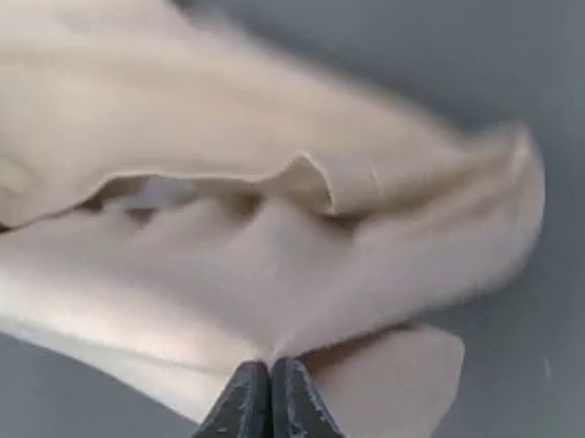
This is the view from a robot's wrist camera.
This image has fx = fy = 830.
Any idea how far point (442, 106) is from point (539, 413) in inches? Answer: 5.6 inches.
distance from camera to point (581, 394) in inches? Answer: 13.2 inches.
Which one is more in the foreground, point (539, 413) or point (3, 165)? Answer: Point (539, 413).
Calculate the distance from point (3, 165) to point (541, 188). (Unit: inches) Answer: 10.8 inches.
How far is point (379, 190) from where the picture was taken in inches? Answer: 13.1 inches.
